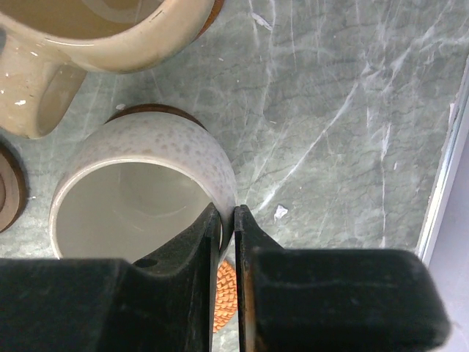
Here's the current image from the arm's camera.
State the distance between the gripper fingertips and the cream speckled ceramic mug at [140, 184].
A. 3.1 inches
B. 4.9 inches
A. 3.1 inches
